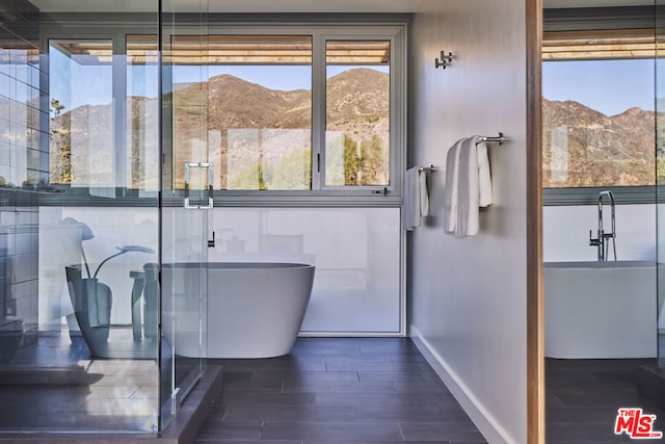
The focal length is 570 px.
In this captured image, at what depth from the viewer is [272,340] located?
3.91 meters

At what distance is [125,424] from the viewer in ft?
7.00

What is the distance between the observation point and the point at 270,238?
15.4 ft

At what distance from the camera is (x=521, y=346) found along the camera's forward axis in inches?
80.4

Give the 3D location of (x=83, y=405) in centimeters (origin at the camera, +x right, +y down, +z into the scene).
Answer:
(-98, 72, 223)

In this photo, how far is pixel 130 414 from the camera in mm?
2146

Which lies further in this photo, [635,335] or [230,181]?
[230,181]

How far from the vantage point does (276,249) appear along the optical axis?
185 inches

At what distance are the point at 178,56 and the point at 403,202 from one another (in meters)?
2.67

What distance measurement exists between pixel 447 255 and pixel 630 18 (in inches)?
77.1

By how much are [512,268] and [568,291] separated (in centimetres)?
45

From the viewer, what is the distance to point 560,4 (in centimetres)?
170

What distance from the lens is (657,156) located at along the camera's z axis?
147cm

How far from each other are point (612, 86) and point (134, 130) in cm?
173

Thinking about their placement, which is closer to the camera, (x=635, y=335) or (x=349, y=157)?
(x=635, y=335)

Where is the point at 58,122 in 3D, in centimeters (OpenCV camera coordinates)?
(-128, -47, 264)

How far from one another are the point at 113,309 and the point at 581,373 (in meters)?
1.76

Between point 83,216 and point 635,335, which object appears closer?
point 635,335

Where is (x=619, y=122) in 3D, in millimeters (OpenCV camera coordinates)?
(769, -267, 1518)

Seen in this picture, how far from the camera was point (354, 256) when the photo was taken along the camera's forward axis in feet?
15.5

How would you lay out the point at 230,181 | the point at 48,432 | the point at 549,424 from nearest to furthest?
the point at 549,424, the point at 48,432, the point at 230,181

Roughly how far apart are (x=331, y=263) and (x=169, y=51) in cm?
272

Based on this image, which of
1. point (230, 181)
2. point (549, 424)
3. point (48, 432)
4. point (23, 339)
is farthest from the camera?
point (230, 181)
